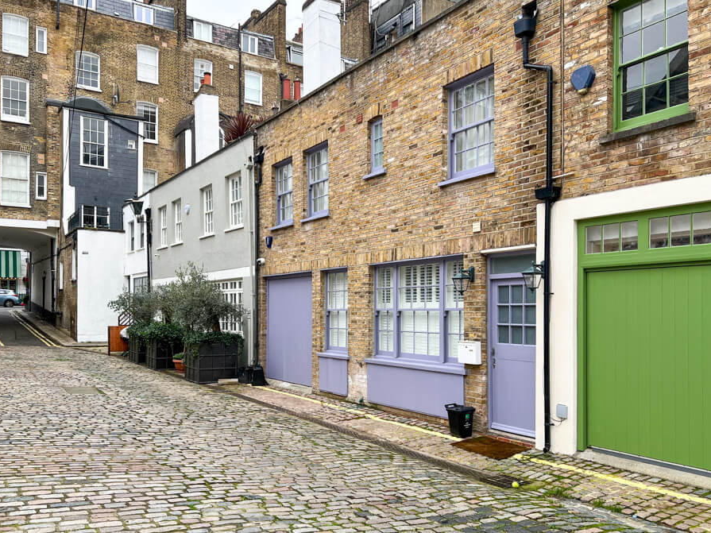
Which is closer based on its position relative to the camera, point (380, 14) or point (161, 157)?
point (380, 14)

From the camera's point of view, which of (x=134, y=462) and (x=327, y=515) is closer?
(x=327, y=515)

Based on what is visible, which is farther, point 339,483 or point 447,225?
point 447,225

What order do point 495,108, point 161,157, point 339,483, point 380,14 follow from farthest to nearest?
point 161,157, point 380,14, point 495,108, point 339,483

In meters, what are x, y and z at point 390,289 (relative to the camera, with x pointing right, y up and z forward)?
(0.60, -0.40, 11.27)

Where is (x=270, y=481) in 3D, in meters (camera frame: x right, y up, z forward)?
(-0.88, -2.23, 6.75)

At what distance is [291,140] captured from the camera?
1419 cm

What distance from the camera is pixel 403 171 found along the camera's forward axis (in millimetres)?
10672

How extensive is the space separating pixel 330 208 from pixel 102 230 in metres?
17.8

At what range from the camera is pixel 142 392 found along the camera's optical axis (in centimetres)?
1354

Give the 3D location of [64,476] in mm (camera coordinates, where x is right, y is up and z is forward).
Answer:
(-2977, -2155, 6603)

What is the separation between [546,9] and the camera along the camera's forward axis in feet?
27.2

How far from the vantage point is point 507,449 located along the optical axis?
819cm

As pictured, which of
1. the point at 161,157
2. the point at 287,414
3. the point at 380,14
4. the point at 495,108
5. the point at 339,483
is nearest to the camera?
the point at 339,483

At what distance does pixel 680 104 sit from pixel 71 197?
92.8 feet

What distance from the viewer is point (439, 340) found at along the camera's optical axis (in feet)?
33.0

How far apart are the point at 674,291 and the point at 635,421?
4.88 feet

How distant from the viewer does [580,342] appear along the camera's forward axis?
7690 millimetres

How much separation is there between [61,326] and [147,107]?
12530mm

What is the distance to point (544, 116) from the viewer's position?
325 inches

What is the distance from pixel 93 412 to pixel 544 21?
9.03 metres

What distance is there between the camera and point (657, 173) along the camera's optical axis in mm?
6890

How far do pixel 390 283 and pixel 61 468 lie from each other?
6036 millimetres
